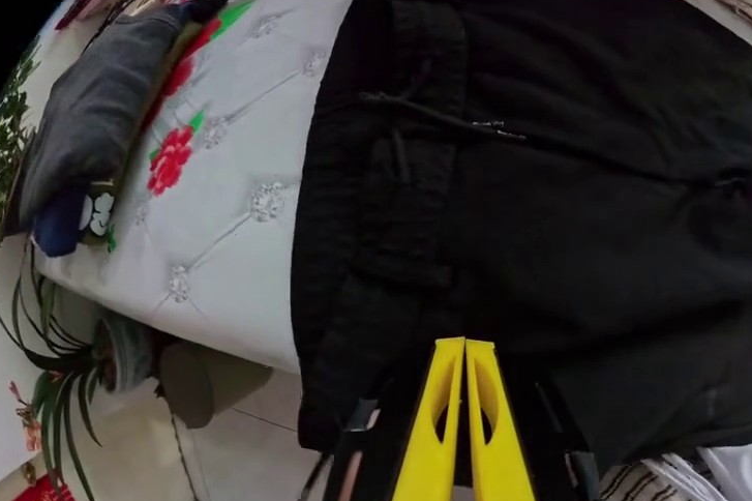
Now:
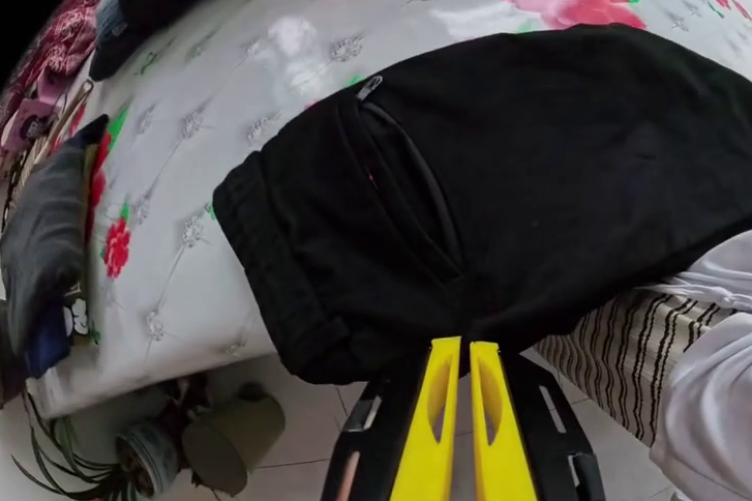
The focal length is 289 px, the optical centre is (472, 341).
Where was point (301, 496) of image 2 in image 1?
[252, 449]
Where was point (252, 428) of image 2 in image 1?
[235, 371]
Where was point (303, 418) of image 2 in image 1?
[287, 381]
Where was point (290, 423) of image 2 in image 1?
[271, 382]
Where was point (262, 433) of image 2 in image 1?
[242, 380]
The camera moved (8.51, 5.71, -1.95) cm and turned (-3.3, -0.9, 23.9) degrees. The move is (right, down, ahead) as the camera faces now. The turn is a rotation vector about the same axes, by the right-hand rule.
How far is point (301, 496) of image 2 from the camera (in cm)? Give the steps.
Same point in image 1: (252, 449)
Lens distortion: too large to triangulate
Depth ≈ 104.5 cm
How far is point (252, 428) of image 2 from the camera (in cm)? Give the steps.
Same point in image 1: (235, 371)
Lens distortion: too large to triangulate
Depth ≈ 75.6 cm
